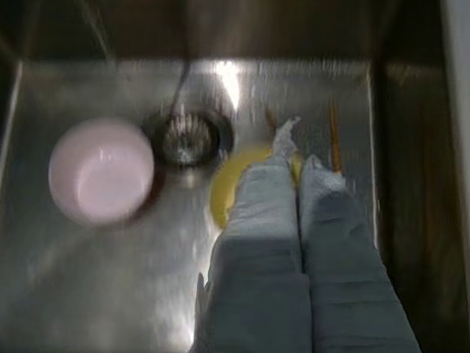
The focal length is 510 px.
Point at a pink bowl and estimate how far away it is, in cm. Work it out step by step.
Position in the image: (102, 153)
Endpoints: (48, 171), (153, 171)
Size in the image = 153 - 48 = 105 px
Actual size: about 12.4 cm
Depth = focal length * actual size / size in the image = 510 * 12.4 / 105 = 60.2 cm
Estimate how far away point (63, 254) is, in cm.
59.1
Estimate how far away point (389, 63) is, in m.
0.579
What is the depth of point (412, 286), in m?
0.466
